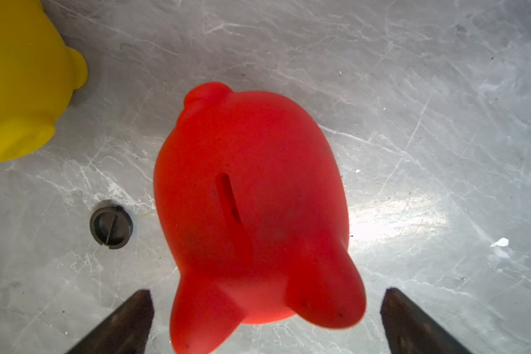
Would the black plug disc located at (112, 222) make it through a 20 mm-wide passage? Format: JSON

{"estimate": false}

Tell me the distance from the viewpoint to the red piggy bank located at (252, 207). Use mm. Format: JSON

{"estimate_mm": 95}

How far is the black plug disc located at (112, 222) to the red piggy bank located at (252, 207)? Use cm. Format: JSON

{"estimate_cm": 16.6}

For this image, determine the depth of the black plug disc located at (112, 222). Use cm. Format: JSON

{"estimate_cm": 20.2}

